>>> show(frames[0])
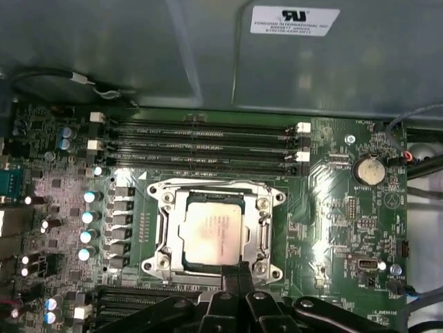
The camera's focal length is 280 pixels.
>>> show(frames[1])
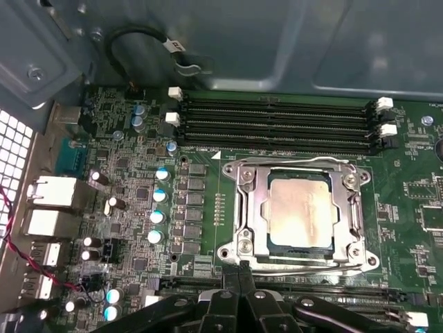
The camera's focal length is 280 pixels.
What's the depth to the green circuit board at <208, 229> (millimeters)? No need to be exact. 180mm.
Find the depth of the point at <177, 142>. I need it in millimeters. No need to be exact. 191mm.
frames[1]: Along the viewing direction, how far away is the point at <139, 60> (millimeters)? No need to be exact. 183mm.
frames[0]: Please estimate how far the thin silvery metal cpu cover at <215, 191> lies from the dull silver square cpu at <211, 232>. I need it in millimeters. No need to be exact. 30mm.
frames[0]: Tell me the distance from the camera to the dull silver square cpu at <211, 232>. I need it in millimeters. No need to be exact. 195mm.
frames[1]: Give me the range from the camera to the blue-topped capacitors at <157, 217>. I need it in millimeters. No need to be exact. 174mm.
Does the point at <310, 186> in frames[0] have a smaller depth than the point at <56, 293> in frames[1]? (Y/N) N.
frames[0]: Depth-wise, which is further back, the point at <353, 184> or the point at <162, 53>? The point at <353, 184>.
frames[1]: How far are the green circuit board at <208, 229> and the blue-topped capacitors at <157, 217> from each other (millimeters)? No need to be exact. 34mm.
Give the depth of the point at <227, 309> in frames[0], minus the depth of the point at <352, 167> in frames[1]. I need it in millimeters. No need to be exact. -90mm.
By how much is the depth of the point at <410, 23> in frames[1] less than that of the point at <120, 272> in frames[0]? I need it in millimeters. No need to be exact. 57mm.
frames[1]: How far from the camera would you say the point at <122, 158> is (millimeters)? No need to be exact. 194mm.
